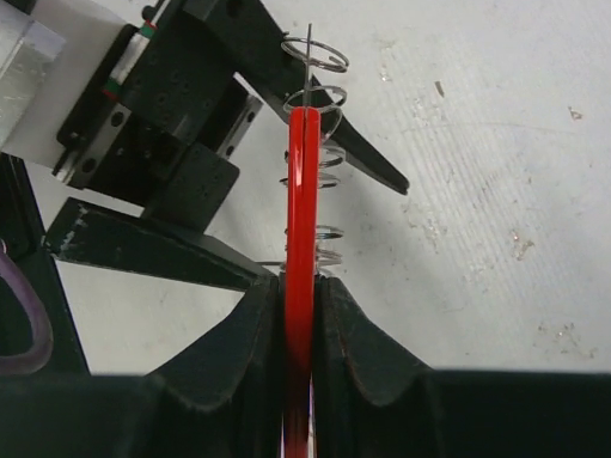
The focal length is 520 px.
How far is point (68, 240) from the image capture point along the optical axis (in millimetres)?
178

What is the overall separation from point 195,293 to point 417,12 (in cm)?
27.2

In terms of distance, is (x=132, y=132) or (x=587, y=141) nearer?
(x=132, y=132)

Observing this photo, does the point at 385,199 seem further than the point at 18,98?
Yes

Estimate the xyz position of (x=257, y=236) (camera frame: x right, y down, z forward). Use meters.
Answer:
(-0.037, 0.005, 0.400)

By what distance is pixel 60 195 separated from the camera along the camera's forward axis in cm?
44.9

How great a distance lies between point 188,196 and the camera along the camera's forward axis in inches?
9.40

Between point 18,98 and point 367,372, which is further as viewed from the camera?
point 18,98

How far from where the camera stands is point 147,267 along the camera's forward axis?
202mm

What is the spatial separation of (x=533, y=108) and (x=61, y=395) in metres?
0.377

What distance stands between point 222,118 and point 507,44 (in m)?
0.226

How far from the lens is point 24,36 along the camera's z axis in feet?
0.421

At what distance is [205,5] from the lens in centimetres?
17.3

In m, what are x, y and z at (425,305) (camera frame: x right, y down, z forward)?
(0.084, 0.054, 0.366)

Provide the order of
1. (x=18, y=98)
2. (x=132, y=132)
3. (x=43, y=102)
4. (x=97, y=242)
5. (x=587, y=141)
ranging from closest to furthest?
(x=18, y=98) → (x=43, y=102) → (x=97, y=242) → (x=132, y=132) → (x=587, y=141)

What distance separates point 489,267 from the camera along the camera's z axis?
1.170 feet

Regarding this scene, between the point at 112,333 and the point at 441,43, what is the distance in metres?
0.343

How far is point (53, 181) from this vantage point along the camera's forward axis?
0.451 metres

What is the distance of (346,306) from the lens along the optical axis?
0.369 ft

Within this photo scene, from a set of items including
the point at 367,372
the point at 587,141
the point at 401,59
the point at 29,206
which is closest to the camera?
the point at 367,372

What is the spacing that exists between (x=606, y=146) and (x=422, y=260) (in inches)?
5.64

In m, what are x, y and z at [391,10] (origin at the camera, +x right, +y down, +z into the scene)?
(0.064, -0.163, 0.383)

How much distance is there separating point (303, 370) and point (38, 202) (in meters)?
0.418
